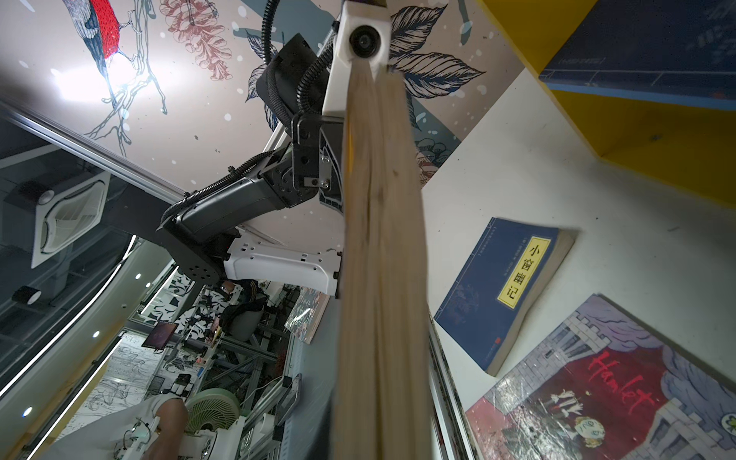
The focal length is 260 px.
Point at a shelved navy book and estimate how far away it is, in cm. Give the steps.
Position in the image: (517, 256)
Edge pixels: (463, 348), (535, 225)
Size in the image = sqrt((535 - 463)^2 + (348 - 225)^2) = 143 px
Physical size ≈ 18.3 cm
Depth = focal length * physical size / size in the image = 260 * 18.3 / 143 = 33.3 cm
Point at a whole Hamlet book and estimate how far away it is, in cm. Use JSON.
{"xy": [604, 395], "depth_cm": 22.6}
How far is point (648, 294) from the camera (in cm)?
23.8
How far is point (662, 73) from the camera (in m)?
0.166
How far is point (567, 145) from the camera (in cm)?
38.4
